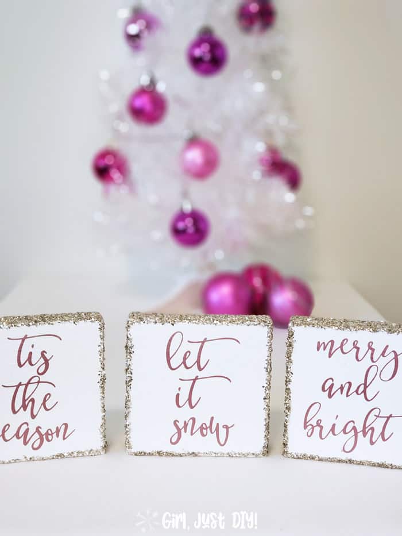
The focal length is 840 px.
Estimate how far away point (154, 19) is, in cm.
75.3
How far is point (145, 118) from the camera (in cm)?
75.7
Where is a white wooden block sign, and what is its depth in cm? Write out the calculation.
Pixel: (198, 384)
Edge pixels: (127, 389), (269, 381)
Size in pixels = sqrt((269 - 127)^2 + (389 - 381)^2) = 142 px
True size: about 8.8 cm
Distance = focal length * true size / size in pixels = 840 * 8.8 / 142 = 52.1 cm
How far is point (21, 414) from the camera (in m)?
0.52
